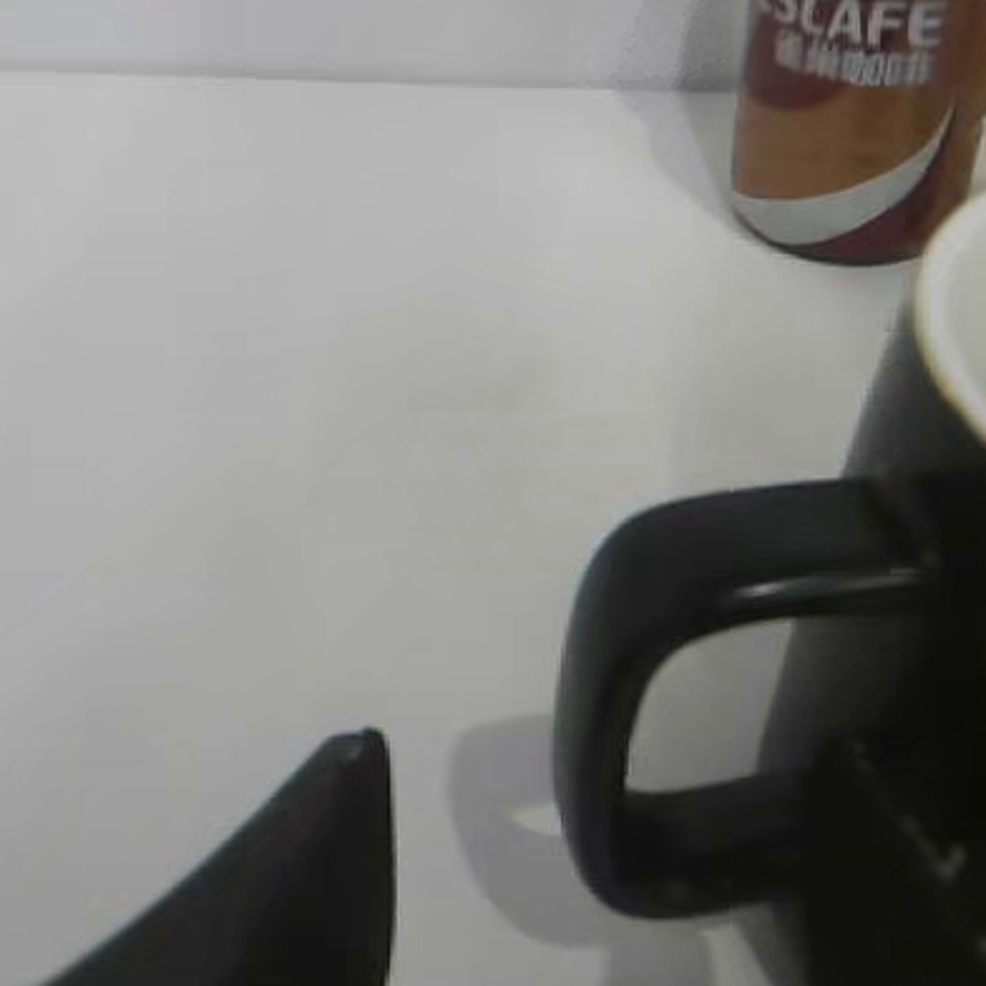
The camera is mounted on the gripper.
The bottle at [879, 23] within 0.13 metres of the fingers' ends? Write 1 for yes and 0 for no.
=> 0
